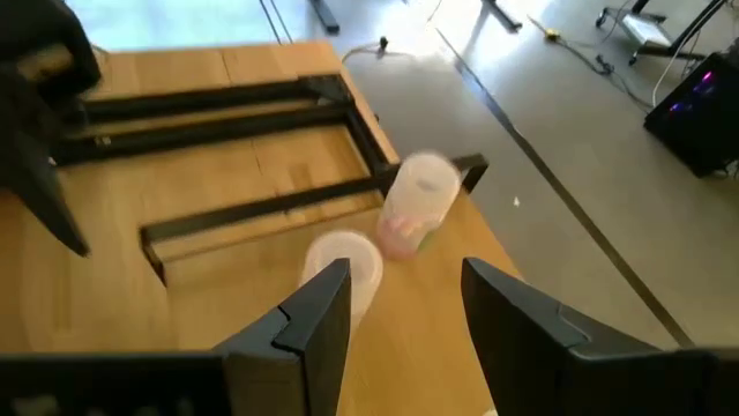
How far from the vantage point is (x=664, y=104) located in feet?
7.294

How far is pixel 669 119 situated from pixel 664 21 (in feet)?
4.640

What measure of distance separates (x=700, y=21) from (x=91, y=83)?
3.679 meters

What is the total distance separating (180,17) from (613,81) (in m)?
2.734

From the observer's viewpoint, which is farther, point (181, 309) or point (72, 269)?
point (72, 269)

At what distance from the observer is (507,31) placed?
2644mm

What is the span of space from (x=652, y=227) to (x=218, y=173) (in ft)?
6.706

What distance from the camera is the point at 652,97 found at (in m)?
2.519

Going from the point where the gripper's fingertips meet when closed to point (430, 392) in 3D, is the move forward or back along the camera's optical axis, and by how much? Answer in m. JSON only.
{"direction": "forward", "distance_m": 0.077}

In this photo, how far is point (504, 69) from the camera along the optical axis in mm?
2336

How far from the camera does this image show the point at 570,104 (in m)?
2.269

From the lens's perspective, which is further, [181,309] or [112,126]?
[112,126]

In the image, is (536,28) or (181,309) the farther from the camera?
(536,28)

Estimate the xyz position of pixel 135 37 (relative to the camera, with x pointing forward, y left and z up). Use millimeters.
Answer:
(1803, 1181, 830)

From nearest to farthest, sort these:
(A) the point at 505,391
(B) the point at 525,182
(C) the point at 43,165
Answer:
(A) the point at 505,391, (C) the point at 43,165, (B) the point at 525,182

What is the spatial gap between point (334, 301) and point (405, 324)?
0.135 metres

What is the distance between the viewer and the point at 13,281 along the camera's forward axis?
0.304 meters

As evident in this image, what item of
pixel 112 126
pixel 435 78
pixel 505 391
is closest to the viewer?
pixel 505 391

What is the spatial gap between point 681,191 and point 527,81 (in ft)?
3.427

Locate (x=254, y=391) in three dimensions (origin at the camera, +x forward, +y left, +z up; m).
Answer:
(0.041, 0.014, -0.020)

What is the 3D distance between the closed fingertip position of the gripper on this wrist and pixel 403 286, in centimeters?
11.1

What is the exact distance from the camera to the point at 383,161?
44.9 centimetres

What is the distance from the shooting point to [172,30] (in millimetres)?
1892

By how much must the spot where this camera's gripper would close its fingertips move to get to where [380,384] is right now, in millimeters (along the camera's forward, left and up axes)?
(74, 9, -68)

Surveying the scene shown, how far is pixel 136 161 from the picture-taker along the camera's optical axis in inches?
15.49

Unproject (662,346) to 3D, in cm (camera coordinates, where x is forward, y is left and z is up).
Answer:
(141.0, -108.5, -52.7)

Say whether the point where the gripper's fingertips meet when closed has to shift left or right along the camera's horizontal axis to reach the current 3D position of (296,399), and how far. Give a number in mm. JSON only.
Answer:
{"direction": "left", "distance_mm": 23}
